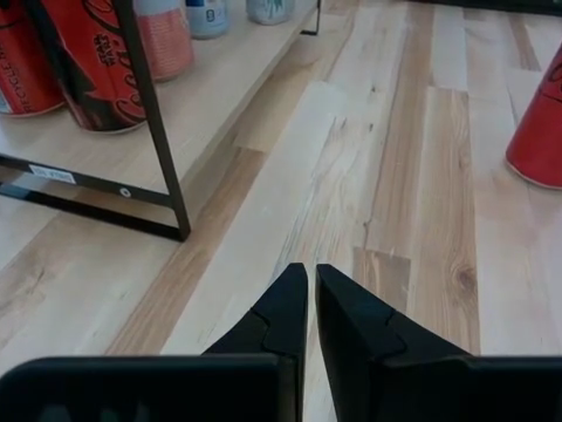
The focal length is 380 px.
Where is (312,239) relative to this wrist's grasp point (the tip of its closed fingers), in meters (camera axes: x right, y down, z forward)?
(0.014, 0.000, 0.162)

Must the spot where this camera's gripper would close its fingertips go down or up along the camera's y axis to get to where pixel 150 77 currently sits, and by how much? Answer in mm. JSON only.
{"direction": "up", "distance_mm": 82}

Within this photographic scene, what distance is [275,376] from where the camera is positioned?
0.115 ft

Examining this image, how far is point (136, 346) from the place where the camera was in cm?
21.4

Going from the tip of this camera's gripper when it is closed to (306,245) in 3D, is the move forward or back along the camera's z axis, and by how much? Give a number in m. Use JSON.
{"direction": "forward", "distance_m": 0.159}

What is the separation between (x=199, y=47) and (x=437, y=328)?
1.118ft

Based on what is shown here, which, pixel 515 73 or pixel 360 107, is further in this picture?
pixel 515 73

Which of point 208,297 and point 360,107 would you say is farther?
point 360,107

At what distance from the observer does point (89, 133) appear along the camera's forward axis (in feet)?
0.916

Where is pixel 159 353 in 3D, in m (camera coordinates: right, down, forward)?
(-0.068, 0.080, 0.211)

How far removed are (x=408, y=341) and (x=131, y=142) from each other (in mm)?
257

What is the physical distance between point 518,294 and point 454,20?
494 mm

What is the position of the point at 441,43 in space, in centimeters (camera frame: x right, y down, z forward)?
(21.8, -22.6, 51.6)

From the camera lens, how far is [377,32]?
54.3 cm

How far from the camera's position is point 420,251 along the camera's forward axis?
267mm

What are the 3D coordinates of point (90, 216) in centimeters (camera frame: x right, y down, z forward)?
(-14.5, 0.4, 28.5)

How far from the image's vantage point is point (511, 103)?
41.0 cm

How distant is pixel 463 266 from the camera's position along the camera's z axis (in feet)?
0.845

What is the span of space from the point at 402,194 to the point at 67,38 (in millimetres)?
259

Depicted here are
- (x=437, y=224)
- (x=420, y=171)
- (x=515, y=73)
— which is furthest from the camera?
(x=515, y=73)

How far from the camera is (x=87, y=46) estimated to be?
0.768 feet

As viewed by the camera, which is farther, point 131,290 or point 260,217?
point 260,217

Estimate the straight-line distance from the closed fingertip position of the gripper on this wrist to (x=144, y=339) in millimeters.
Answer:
149

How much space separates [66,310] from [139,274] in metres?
0.047

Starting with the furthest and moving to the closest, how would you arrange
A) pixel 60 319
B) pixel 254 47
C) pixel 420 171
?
pixel 254 47 > pixel 420 171 > pixel 60 319

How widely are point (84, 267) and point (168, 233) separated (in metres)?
0.059

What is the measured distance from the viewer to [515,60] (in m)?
0.484
